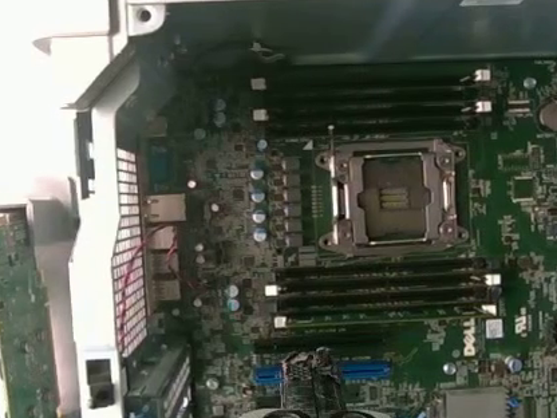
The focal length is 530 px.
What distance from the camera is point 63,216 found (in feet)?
1.22

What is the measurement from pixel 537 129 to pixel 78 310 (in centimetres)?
31.5

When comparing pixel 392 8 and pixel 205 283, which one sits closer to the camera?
pixel 392 8

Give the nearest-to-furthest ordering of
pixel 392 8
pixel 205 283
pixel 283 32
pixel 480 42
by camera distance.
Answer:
pixel 392 8 < pixel 283 32 < pixel 480 42 < pixel 205 283

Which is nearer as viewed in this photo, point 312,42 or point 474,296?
point 312,42

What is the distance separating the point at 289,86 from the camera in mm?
352

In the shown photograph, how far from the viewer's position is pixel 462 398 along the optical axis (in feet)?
1.18

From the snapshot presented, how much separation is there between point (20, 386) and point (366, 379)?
0.22 metres

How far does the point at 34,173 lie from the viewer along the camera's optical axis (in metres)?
0.37

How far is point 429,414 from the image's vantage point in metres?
0.36

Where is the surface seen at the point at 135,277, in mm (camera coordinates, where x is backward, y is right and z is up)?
(-306, -83, -40)

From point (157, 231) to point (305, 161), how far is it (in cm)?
10.8

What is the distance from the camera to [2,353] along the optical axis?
293 millimetres

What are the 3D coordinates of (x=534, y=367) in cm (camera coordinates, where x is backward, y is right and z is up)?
(-36.4, 18.1, -11.2)

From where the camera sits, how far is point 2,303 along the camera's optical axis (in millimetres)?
297

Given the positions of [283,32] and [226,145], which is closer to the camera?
[283,32]

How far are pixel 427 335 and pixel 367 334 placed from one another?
0.139 ft

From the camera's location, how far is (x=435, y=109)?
0.36m

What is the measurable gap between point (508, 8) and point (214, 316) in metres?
0.25

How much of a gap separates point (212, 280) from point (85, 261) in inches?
6.09

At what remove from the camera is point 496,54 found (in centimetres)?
34.9

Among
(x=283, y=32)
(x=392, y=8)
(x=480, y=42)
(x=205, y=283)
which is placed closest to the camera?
(x=392, y=8)

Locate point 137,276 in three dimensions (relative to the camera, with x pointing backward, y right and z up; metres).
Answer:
(-0.309, -0.083, -0.040)
